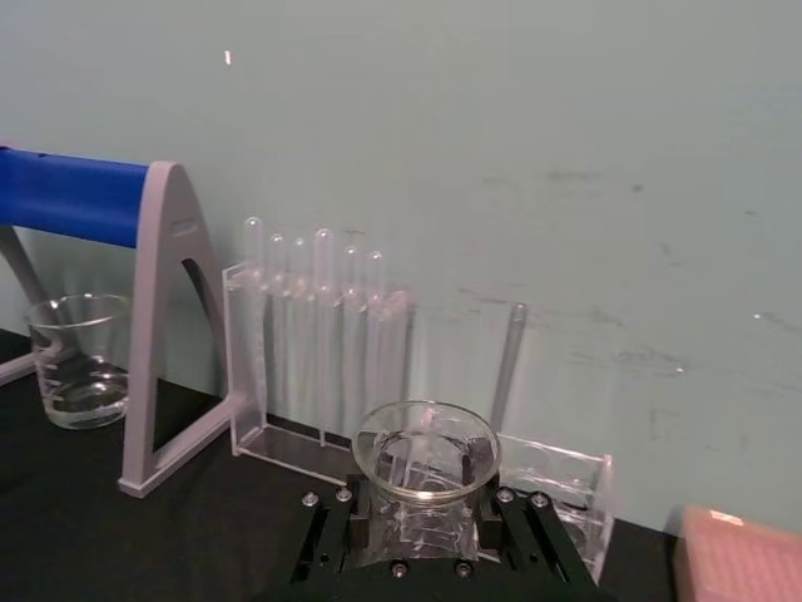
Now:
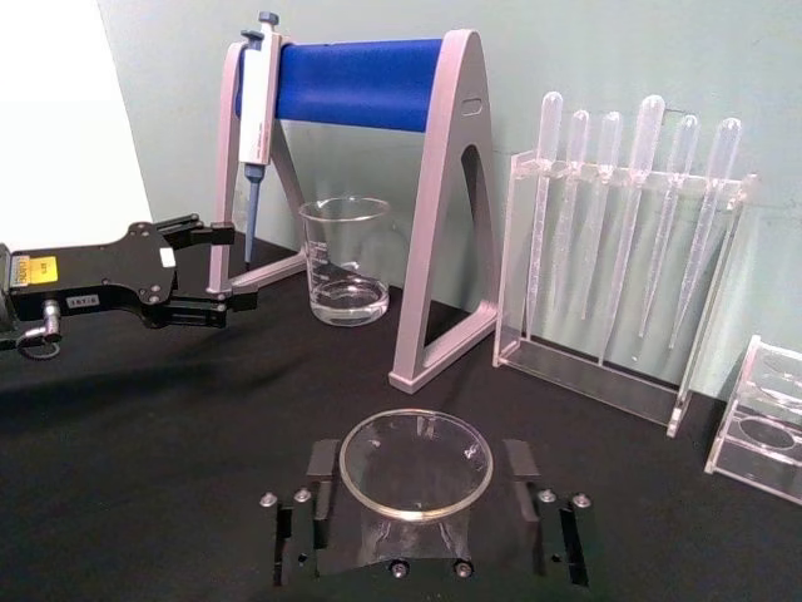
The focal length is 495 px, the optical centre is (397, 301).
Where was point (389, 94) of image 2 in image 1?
[104, 211]
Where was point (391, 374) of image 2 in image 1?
[120, 480]
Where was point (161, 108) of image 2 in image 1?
out of view
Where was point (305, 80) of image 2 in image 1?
[18, 187]
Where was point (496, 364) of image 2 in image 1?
[236, 453]
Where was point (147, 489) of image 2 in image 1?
out of view
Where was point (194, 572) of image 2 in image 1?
out of view
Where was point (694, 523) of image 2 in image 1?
hidden
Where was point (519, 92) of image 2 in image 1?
[241, 205]
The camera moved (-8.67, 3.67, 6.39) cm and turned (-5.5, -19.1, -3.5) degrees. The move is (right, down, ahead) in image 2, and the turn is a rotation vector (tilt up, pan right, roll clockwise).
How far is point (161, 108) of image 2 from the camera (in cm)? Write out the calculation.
Same point in image 1: out of view, so can't triangulate
Estimated depth ≈ 83.4 cm
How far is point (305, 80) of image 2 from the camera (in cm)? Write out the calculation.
Same point in image 1: (18, 187)
Lens distortion: small
Without the rotation = (18, 187) rotated by (5.5, 19.1, 3.5) degrees = (234, 143)
Disparity in x = 234 − 305 = -71 px
Pixels from centre = 234 − 397 = -163 px
Depth = (focal length × move right − pixels from centre × move ahead) ÷ disparity = (495 × (-8.67) − (-163) × 6.39) ÷ (-71) = (-4291.65 − (-1041.57)) ÷ (-71) = -3250.08 ÷ (-71) = 45.8 cm
